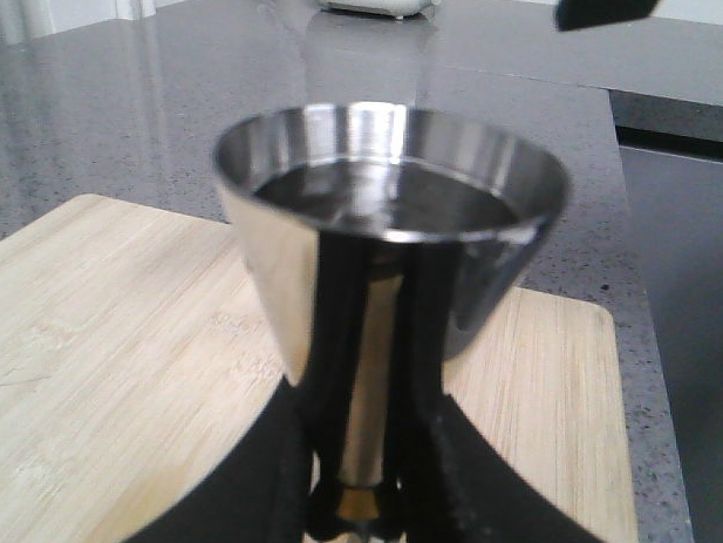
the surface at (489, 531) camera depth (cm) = 7
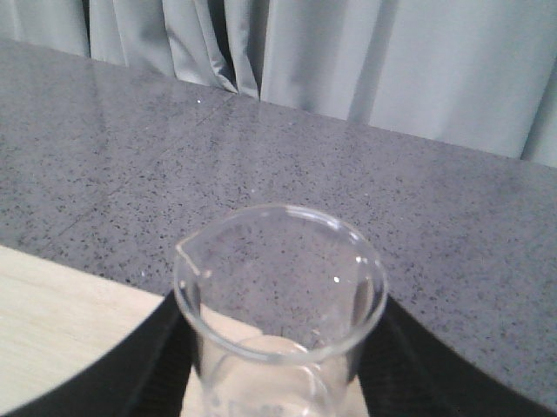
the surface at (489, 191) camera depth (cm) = 38
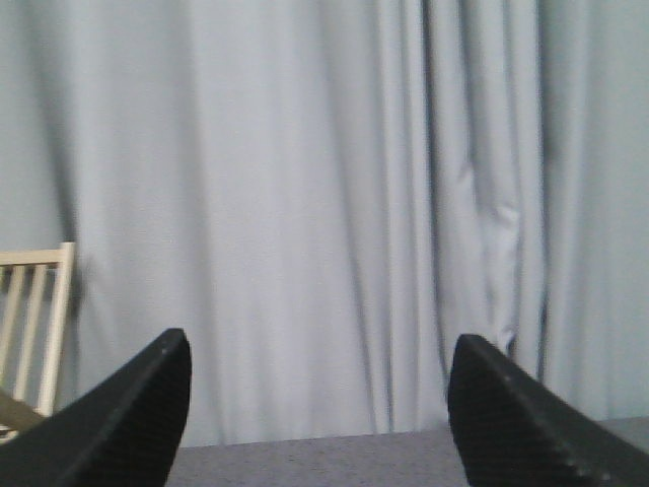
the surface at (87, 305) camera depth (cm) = 59
